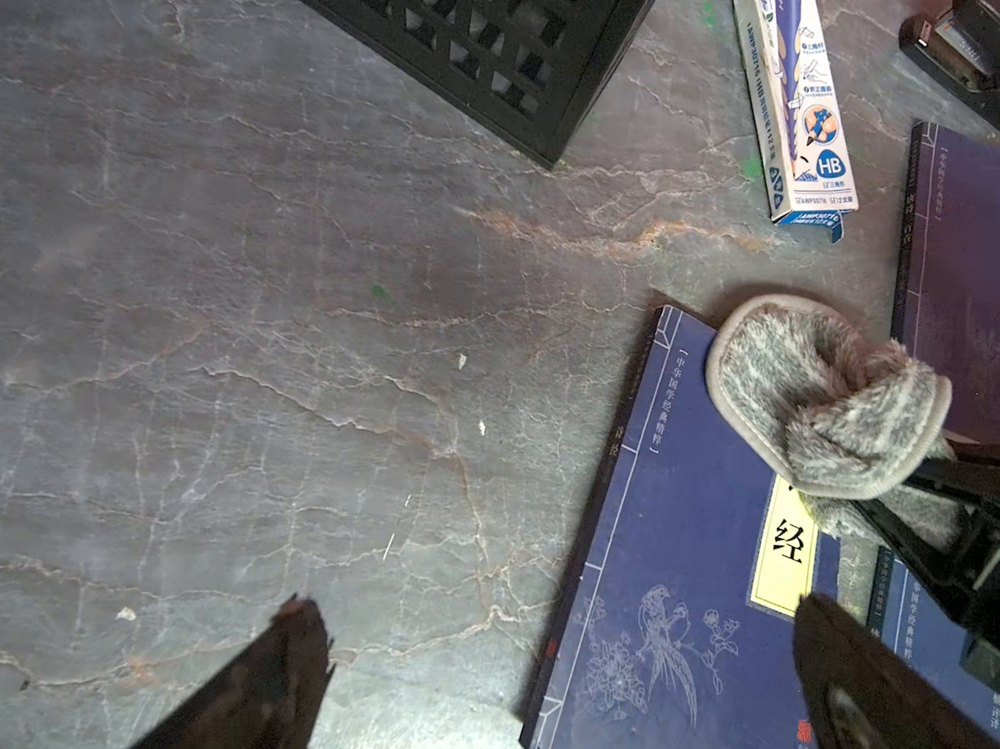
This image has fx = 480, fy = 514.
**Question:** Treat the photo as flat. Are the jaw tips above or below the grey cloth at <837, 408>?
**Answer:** The jaw tips appear below the grey cloth at <837, 408> in the photo.

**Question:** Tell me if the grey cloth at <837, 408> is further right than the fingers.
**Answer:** Yes

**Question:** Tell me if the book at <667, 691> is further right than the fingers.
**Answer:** Yes

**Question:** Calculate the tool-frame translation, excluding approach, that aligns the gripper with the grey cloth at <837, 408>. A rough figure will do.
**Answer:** It's 12 centimetres to the right and 3 centimetres down.

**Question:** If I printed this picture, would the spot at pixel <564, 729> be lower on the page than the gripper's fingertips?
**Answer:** Yes.

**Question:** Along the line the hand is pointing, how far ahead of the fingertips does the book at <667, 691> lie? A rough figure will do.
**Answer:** 6 centimetres from the fingertips.

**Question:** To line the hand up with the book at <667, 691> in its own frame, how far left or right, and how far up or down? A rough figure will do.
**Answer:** To line the gripper up with the book at <667, 691> in its own frame, it should move 5 centimetres to the right and 13 centimetres down.

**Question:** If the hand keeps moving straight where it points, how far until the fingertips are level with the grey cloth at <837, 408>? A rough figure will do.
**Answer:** Around 12 centimetres to go.

